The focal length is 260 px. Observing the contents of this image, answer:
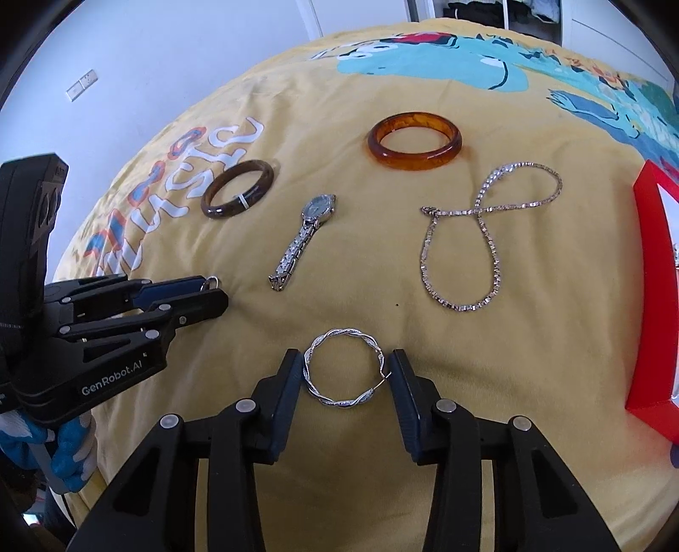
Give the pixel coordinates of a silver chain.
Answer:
(458,306)

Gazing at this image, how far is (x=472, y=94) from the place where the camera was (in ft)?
0.661

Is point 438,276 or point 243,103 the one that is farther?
point 243,103

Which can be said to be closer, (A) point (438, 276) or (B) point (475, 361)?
(B) point (475, 361)

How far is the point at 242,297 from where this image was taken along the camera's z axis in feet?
0.495

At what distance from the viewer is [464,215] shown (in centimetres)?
14.0

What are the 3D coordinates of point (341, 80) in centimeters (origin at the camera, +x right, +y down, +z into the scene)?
(-0.6, -29.2, 28.0)

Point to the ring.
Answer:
[212,278]

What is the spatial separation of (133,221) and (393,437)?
0.338m

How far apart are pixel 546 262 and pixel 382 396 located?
0.114 metres

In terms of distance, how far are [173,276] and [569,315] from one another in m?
0.262

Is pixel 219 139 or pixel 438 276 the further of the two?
pixel 219 139

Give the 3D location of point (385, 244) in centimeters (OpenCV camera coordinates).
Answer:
(2.3, -2.6, 14.5)

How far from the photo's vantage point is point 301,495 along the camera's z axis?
0.092 metres

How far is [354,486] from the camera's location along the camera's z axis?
9.1 cm

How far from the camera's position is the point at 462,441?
5.7 centimetres

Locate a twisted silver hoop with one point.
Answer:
(340, 402)

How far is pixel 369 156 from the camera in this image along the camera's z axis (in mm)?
186

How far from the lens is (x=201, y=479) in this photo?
10.0 cm
